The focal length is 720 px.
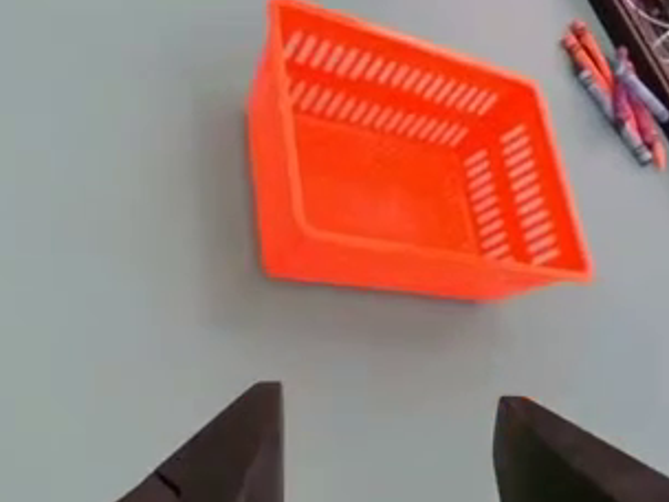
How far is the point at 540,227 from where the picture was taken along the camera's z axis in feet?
1.130

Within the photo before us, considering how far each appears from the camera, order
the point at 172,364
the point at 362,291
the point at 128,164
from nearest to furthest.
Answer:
the point at 172,364
the point at 128,164
the point at 362,291

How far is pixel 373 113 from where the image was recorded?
358 mm

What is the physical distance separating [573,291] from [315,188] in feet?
0.554

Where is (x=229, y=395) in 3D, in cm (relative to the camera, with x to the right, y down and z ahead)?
(-4.0, 5.5, 26.8)

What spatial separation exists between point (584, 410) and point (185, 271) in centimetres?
21.8

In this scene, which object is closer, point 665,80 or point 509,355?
point 509,355

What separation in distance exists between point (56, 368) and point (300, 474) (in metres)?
0.097

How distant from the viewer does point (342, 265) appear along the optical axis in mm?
286

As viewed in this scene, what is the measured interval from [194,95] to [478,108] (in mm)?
144

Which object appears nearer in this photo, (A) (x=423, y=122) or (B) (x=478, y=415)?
(B) (x=478, y=415)

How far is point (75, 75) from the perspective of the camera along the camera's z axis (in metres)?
0.299

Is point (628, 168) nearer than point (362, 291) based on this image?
No

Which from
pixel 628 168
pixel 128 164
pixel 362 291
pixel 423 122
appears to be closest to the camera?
pixel 128 164

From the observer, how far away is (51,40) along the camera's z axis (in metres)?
0.301

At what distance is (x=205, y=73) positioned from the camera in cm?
33.6

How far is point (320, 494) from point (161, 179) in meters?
0.142

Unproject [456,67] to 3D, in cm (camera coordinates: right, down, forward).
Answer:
(5.8, -8.7, 34.6)

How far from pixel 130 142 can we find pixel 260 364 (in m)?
0.106

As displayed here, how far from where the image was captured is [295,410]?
279 millimetres

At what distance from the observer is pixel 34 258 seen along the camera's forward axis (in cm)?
25.3

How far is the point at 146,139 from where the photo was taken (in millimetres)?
302

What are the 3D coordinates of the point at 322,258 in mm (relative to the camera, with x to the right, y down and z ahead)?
(-5, 3, 279)
